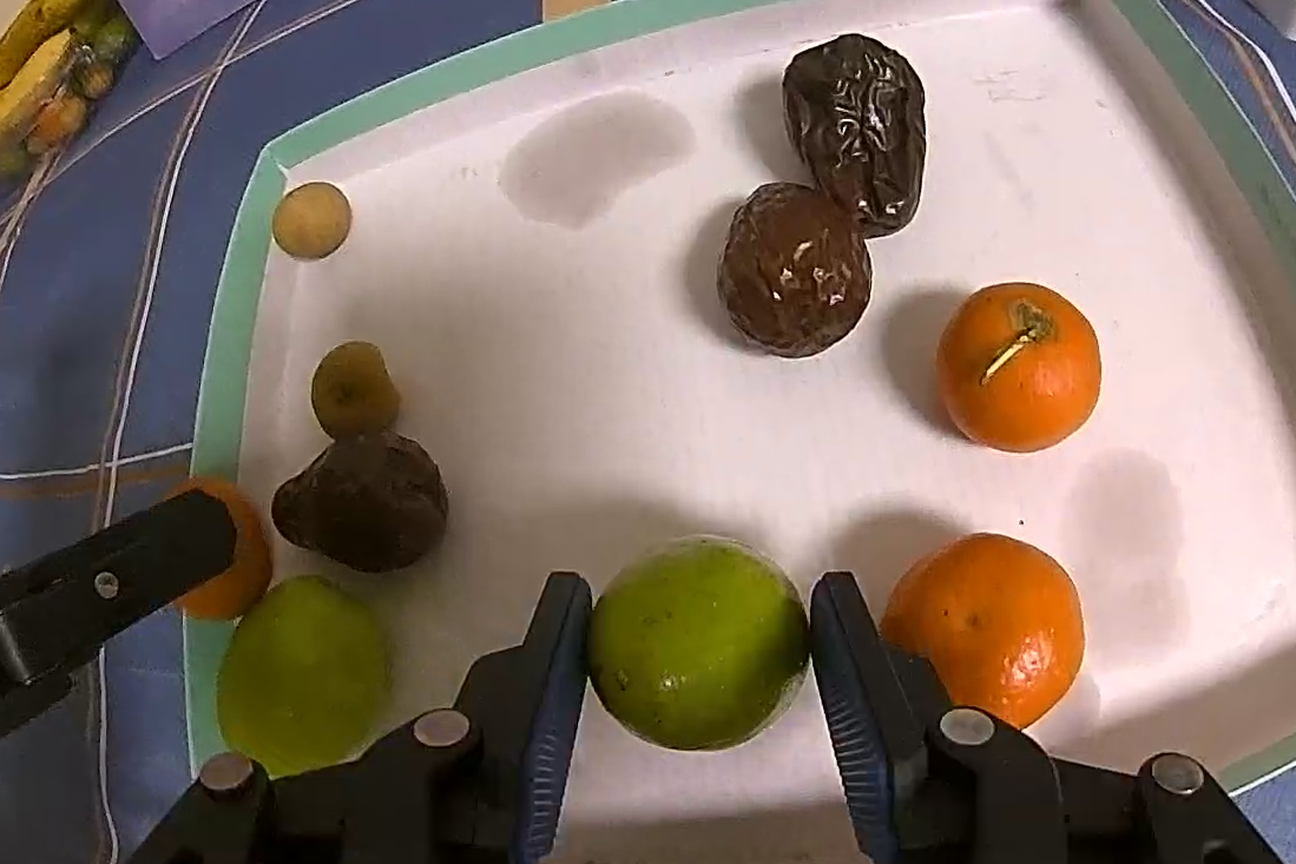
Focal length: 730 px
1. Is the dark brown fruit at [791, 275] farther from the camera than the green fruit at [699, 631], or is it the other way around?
Of the dark brown fruit at [791, 275] and the green fruit at [699, 631], the camera is farther from the dark brown fruit.
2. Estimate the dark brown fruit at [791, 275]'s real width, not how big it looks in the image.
The dark brown fruit at [791, 275] is approximately 33mm in width.
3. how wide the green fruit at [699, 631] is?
The estimated width of the green fruit at [699, 631] is 35mm.
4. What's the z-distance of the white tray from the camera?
From where the picture was taken, the white tray is about 133mm away.
